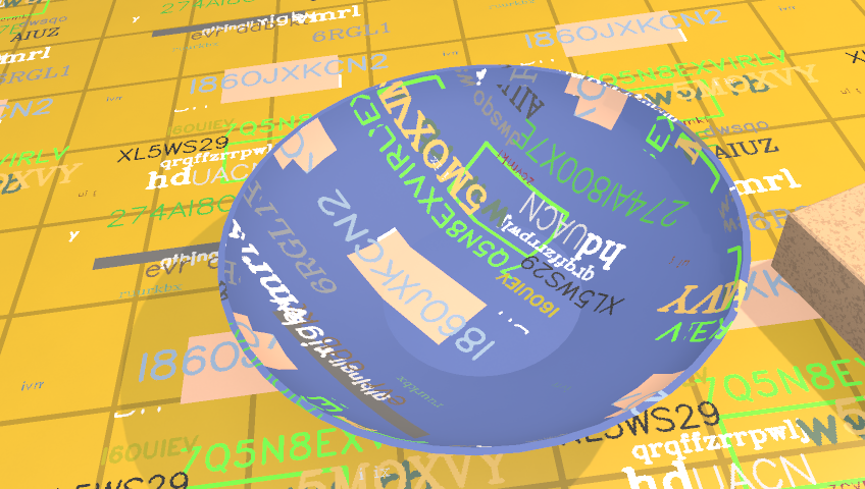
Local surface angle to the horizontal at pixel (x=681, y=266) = 39°
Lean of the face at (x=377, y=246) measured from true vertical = 57°
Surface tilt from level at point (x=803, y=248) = 90°
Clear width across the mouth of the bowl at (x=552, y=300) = 16.2 centimetres
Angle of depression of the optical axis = 47°
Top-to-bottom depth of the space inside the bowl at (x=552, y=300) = 3.8 centimetres
